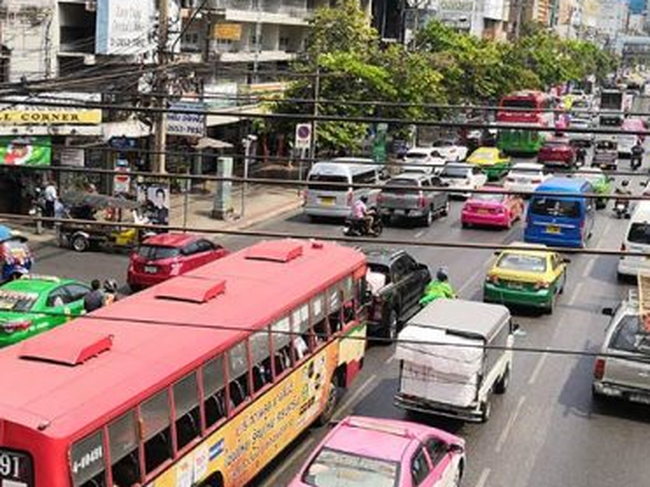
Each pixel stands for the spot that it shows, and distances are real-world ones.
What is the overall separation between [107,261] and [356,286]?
1446 centimetres

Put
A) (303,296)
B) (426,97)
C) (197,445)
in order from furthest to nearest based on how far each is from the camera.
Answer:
(426,97) → (303,296) → (197,445)

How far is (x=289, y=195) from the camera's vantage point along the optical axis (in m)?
48.2

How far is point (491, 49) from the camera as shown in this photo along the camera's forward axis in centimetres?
7969

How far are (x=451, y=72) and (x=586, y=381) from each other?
160 feet

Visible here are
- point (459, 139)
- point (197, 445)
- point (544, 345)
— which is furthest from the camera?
point (459, 139)

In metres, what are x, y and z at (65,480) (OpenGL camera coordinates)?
(-2.50, -2.30, -9.51)

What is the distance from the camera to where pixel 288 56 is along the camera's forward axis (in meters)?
64.1

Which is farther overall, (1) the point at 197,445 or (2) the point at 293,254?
(2) the point at 293,254

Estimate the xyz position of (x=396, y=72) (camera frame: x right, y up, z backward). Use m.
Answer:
(3.73, 9.12, -55.91)

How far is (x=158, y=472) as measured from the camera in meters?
11.3

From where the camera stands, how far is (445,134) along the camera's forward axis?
75.1 metres

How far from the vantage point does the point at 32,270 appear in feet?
94.2

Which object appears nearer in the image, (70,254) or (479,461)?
(479,461)

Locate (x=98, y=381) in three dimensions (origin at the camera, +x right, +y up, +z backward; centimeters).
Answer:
(-247, -150, -1084)

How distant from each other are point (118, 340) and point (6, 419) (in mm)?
2952

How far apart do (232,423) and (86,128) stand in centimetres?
2743

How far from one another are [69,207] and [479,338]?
2049 cm

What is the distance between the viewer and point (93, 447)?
10080 mm

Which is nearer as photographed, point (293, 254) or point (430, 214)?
point (293, 254)

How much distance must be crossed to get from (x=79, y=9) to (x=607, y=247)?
78.0 ft

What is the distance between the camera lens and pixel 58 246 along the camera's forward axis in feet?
109

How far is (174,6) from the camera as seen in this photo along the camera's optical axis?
4831 centimetres
